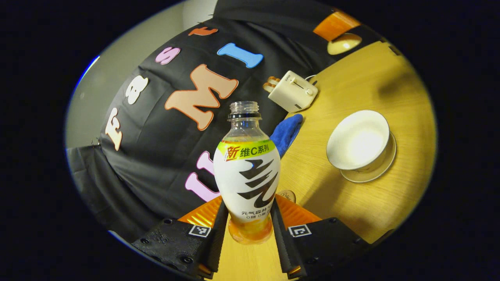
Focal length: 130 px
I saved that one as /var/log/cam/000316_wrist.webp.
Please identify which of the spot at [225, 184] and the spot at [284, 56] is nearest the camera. The spot at [225, 184] is nearer the lens.
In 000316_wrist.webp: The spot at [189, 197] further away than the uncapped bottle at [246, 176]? yes
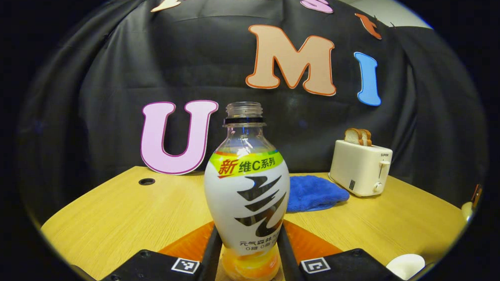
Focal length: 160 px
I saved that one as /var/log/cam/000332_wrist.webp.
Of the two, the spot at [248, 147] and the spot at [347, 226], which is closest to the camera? Pretty sure it's the spot at [248, 147].
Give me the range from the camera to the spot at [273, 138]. The spot at [273, 138] sits about 552 millimetres away.
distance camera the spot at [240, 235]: Its depth is about 82 millimetres.
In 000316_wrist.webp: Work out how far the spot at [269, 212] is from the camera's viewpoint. Its depth is about 107 millimetres.
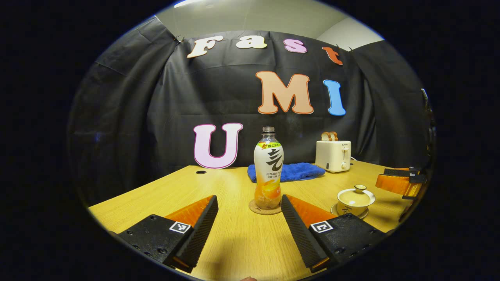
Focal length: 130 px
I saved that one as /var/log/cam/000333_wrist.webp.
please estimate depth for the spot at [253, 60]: It's roughly 662 millimetres from the lens.
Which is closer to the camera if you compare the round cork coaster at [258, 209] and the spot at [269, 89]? The round cork coaster at [258, 209] is nearer the lens.
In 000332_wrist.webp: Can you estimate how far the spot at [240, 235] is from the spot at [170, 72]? My estimate is 589 millimetres.
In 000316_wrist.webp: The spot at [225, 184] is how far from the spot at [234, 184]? 8 millimetres
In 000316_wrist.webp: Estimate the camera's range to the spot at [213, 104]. About 608 millimetres.
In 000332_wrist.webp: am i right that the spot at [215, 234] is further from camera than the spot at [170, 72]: no
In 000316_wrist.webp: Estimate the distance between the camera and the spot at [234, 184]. The depth is 83 millimetres.
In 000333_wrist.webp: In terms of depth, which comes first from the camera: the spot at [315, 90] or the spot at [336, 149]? the spot at [336, 149]
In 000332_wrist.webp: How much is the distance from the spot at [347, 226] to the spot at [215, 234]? 282 millimetres
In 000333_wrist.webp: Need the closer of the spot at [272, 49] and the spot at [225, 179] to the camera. The closer one is the spot at [225, 179].
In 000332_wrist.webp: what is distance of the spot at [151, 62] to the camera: About 448 millimetres.
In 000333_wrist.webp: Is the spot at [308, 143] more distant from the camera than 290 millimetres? yes
